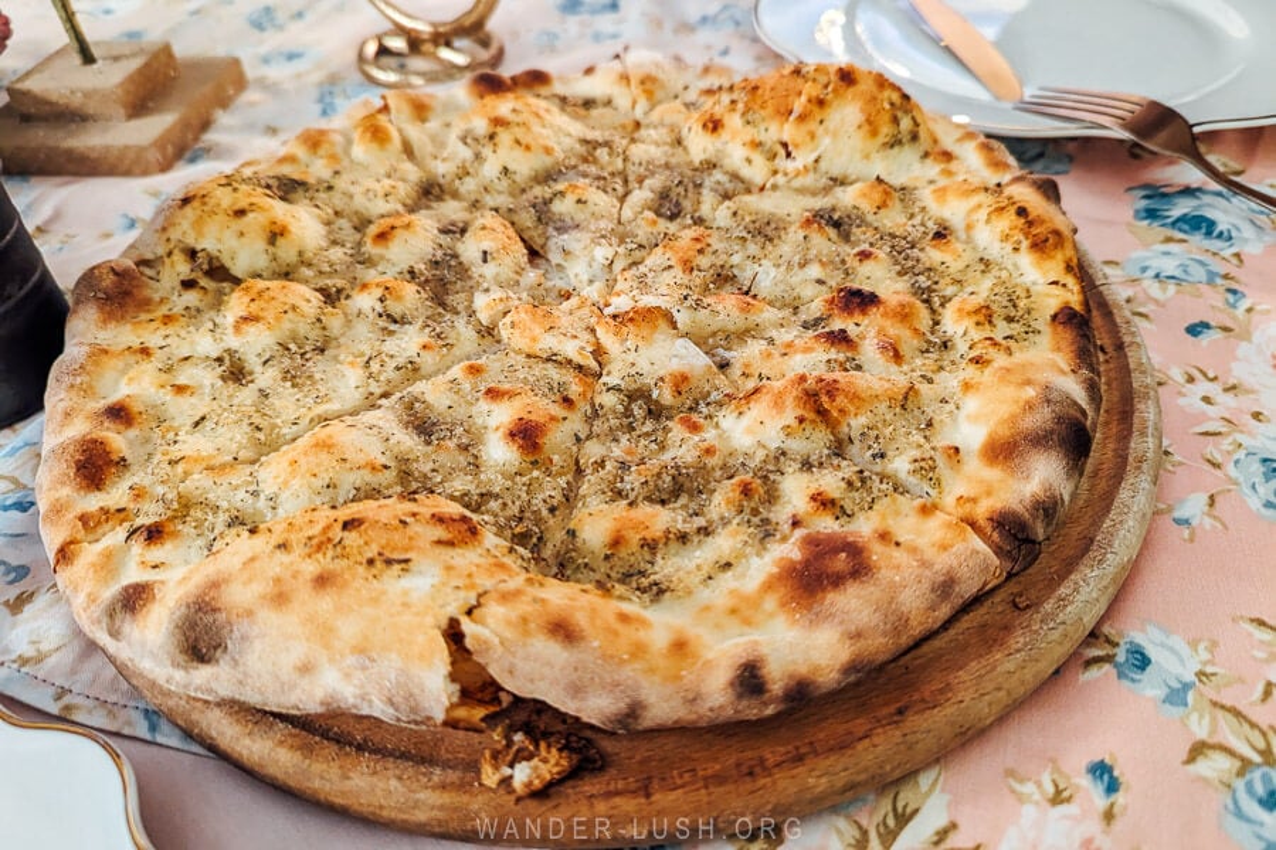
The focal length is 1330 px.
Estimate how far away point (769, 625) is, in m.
0.317
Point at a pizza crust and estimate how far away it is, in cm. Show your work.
Position in the image: (569, 397)
Opposite edges: (37, 482), (1086, 326)
Size in the image = sqrt((1086 - 37)^2 + (482 - 326)^2) = 1061 px
Physical size ≈ 30.0 cm
Distance = focal length * physical size / size in the image = 1330 * 30.0 / 1061 = 37.6 cm
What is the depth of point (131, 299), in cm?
41.7
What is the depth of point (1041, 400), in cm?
36.1
